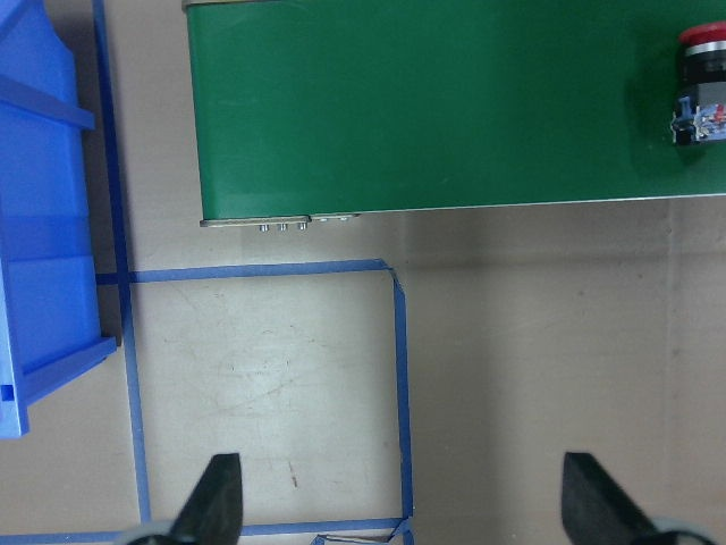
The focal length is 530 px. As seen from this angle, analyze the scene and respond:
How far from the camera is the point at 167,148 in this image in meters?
0.447

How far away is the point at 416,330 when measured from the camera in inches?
18.35

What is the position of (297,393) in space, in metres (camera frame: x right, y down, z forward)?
(-0.061, 0.106, 0.471)

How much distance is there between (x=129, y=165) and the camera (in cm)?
44.8

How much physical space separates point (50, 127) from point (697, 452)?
61.2 cm

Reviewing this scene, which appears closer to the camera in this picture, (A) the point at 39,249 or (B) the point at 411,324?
(A) the point at 39,249

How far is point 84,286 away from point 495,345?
1.157 feet

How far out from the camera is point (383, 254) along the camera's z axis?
18.05 inches

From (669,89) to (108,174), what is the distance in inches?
17.63

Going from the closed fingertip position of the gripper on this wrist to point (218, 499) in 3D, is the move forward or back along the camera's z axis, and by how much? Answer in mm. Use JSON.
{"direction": "back", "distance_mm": 37}

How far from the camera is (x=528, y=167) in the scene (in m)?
0.382

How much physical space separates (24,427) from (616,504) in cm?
34.7

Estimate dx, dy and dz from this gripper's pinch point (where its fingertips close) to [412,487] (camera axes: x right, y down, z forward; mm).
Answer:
(30, 137, 321)

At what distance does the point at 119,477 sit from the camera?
0.477 metres

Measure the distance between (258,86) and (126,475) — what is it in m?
0.361

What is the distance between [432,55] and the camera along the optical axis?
0.374 metres

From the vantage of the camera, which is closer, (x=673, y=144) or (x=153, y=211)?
(x=673, y=144)

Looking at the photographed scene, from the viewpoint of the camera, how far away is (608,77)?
378 mm

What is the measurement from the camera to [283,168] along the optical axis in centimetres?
38.1

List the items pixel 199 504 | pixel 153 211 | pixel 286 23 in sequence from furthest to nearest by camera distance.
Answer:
pixel 153 211
pixel 286 23
pixel 199 504

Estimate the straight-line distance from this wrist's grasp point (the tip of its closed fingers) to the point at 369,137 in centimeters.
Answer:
26.9

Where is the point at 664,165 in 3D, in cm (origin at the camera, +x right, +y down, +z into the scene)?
(21.8, -8.0, 38.3)

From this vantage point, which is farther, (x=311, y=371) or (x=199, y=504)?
(x=311, y=371)

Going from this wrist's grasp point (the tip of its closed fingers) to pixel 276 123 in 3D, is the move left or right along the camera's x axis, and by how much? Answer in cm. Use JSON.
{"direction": "left", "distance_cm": 7.7}

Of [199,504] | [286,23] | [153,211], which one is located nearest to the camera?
[199,504]

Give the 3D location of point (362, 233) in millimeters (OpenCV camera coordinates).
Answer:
(-3, -36, 456)

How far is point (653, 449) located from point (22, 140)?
571 millimetres
